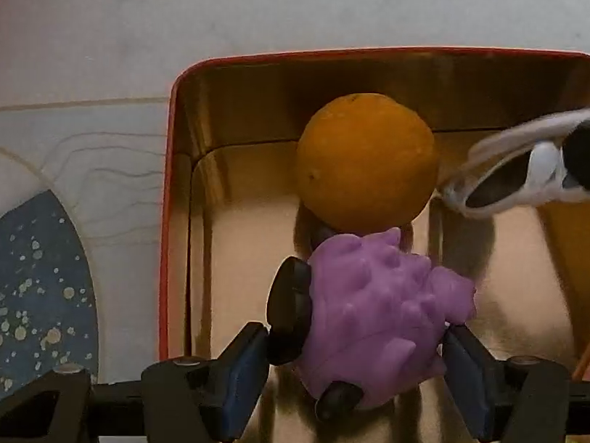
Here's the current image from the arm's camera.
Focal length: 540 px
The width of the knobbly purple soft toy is 6 cm.
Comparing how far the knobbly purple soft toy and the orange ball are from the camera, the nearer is the knobbly purple soft toy.
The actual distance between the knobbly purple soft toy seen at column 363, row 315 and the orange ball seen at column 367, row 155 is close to 6 cm.
